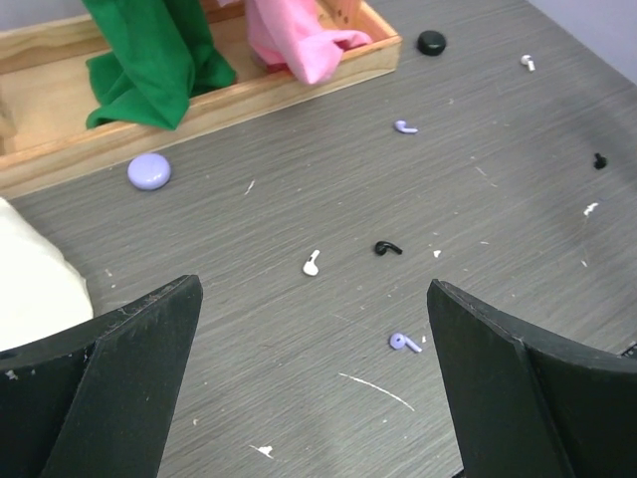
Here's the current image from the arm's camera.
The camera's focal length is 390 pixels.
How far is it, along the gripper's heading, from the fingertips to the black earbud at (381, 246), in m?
0.198 m.

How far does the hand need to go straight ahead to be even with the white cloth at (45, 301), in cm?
9.9 cm.

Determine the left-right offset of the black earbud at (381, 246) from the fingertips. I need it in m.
Right 0.073 m.

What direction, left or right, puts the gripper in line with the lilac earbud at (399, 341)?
Right.

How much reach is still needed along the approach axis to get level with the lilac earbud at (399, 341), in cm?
9.2 cm.

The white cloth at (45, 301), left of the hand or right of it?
Left.

